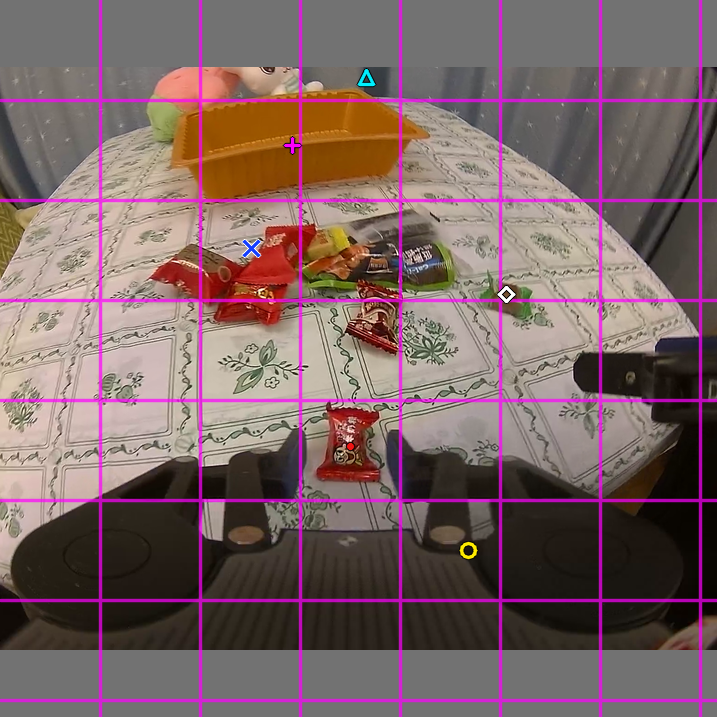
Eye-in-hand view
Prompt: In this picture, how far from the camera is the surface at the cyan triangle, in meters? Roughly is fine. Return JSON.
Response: {"answer_m": 0.66}

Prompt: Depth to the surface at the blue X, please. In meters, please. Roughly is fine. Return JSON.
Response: {"answer_m": 0.27}

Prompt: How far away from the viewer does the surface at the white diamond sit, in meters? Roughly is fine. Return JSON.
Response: {"answer_m": 0.24}

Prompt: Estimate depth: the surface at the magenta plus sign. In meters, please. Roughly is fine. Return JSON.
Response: {"answer_m": 0.27}

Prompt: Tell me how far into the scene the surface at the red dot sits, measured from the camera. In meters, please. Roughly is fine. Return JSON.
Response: {"answer_m": 0.16}

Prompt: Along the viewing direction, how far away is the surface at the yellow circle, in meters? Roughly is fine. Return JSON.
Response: {"answer_m": 0.06}

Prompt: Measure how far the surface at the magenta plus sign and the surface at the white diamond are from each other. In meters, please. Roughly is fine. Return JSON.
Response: {"answer_m": 0.23}

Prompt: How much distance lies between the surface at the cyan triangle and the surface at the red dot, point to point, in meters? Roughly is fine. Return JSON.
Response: {"answer_m": 0.91}

